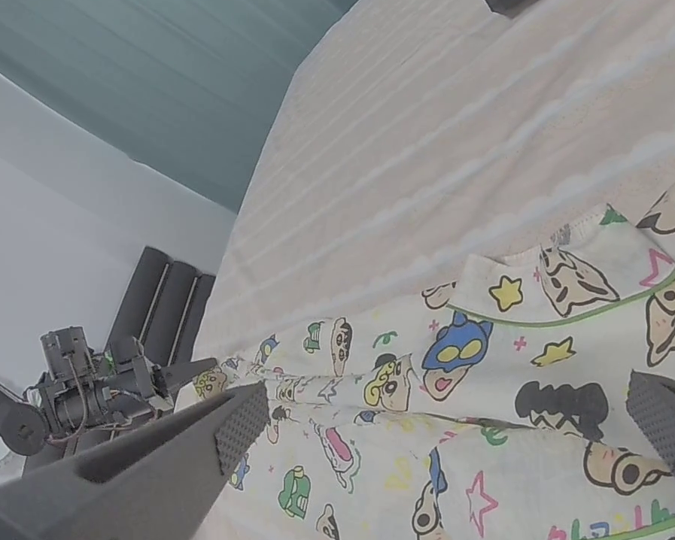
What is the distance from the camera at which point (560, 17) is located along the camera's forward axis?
268 millimetres

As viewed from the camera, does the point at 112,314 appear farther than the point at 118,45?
Yes

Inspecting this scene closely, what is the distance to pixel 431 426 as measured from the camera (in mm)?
212

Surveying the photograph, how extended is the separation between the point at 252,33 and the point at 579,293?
1808 mm

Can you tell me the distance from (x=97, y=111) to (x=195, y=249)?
977 mm

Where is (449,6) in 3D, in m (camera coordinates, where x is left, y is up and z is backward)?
(-0.156, 0.401, -0.486)

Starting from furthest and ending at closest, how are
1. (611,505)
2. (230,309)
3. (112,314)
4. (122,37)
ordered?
(112,314) → (122,37) → (230,309) → (611,505)

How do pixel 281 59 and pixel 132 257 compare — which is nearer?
pixel 281 59

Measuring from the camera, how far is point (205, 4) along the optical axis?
1.445m

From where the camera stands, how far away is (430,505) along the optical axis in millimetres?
200

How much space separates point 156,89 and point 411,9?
1694mm

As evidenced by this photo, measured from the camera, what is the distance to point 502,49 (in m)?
0.330

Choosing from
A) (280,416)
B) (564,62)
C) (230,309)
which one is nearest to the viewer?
(564,62)

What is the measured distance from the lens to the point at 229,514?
432 millimetres

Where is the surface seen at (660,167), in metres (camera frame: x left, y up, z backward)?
(-0.177, 0.051, -0.160)

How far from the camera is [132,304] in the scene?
207.2cm

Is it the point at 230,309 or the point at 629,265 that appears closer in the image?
the point at 629,265

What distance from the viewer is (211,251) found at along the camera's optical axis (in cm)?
247.6

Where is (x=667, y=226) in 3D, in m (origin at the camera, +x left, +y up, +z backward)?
(-0.130, 0.012, -0.118)

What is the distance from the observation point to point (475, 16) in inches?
15.88

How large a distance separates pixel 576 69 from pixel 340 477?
35.9 cm

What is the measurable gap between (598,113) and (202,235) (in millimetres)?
2486

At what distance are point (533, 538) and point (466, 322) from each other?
0.412 feet
